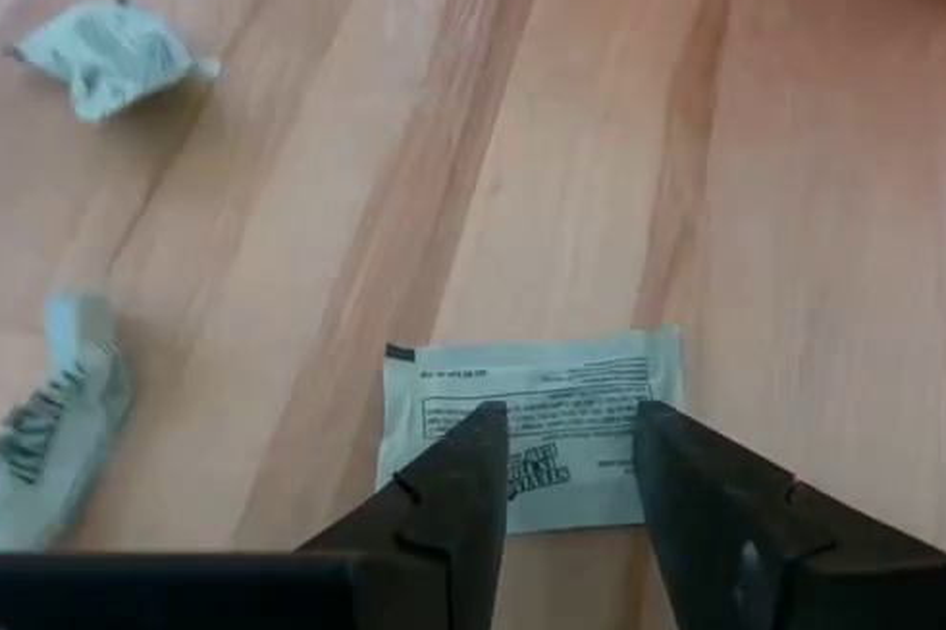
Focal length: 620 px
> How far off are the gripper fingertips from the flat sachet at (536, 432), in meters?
roughly 0.01 meters
